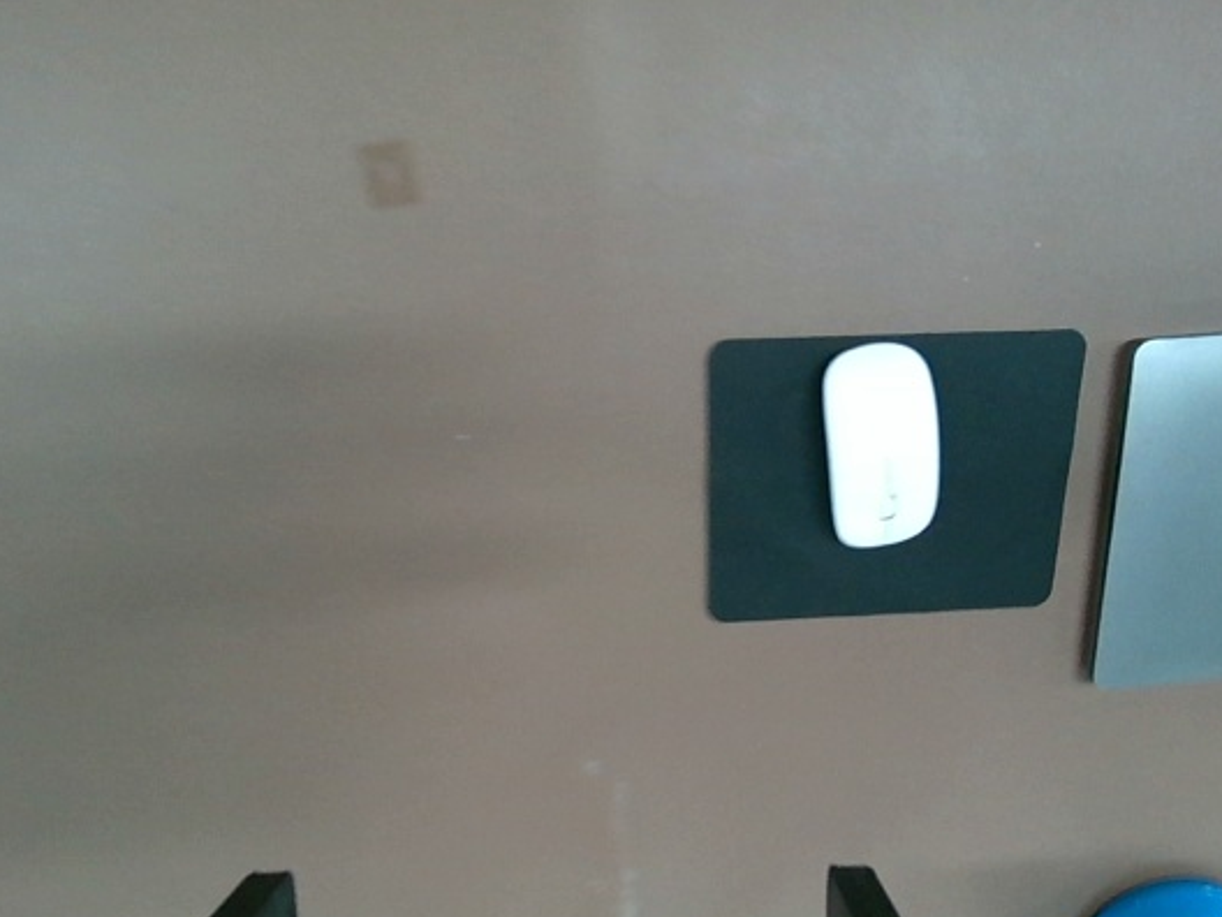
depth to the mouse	19.0 in
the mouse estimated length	4.4 in
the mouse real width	2.4 in
